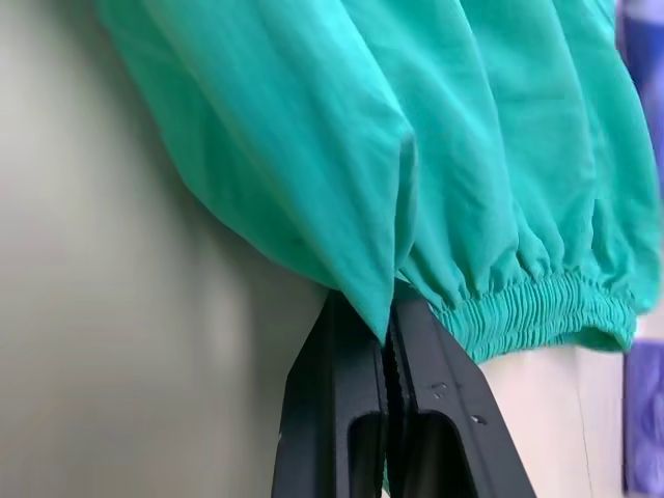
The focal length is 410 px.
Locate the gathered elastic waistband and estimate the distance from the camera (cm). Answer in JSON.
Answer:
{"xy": [540, 311], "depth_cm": 12.1}

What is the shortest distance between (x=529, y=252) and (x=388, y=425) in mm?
82

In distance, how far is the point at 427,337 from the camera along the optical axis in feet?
0.22

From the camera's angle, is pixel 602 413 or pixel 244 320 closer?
pixel 244 320

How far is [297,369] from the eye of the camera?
0.213 feet

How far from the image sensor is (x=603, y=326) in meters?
0.14

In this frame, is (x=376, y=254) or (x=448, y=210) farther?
(x=448, y=210)

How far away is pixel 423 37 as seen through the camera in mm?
98

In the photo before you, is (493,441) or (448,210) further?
(448,210)

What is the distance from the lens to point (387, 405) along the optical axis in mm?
61

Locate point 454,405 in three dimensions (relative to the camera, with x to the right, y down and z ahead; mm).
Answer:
(19, 23, 60)

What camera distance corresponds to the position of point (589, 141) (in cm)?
14.0

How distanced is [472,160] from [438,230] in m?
0.02

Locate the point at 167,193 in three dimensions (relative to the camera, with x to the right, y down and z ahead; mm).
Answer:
(-30, -10, 75)

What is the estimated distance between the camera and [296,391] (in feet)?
0.20

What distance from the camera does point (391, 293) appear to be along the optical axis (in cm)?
7.0

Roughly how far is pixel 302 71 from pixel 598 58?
14.5 centimetres
